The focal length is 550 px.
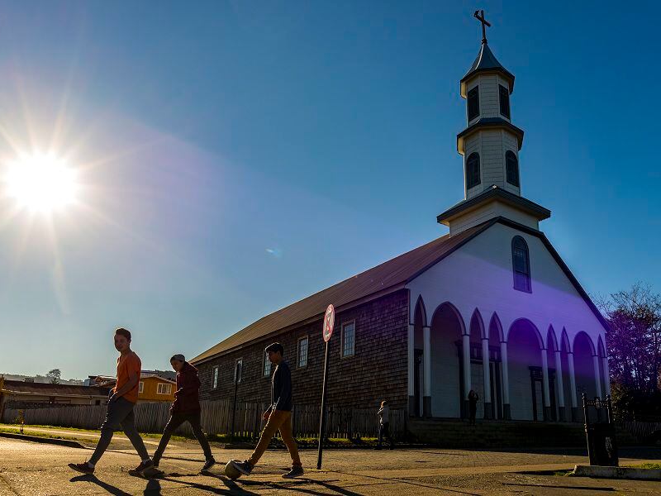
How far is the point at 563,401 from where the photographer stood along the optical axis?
26.6 meters

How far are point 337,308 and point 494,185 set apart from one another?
9.70 m

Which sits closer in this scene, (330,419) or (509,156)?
(330,419)

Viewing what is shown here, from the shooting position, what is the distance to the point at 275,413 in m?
6.90

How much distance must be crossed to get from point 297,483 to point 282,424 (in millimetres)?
788

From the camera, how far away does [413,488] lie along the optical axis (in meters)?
6.08

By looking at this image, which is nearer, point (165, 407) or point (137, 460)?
point (137, 460)

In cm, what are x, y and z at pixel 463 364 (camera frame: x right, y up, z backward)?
(532, -463, -2194)

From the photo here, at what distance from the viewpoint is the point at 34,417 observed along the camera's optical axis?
36.7 meters

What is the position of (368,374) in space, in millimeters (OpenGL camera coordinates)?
(1532, -5168, -22416)

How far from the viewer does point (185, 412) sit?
7.53 meters

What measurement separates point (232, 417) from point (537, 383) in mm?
17090

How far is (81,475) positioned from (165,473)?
40.4 inches

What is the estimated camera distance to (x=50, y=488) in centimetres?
520

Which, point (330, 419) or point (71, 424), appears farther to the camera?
point (71, 424)

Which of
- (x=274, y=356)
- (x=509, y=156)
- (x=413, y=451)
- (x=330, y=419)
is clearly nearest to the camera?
(x=274, y=356)

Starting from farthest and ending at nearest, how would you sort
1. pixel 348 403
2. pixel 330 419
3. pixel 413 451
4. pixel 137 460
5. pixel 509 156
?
pixel 509 156, pixel 348 403, pixel 330 419, pixel 413 451, pixel 137 460

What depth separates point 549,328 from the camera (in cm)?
2570

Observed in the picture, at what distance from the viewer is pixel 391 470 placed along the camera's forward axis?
8.39m

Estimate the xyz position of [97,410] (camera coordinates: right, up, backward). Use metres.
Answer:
(-11.25, -7.86, -26.69)

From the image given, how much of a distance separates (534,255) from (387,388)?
10.9 metres

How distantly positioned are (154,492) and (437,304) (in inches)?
693

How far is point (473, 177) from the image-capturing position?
1106 inches
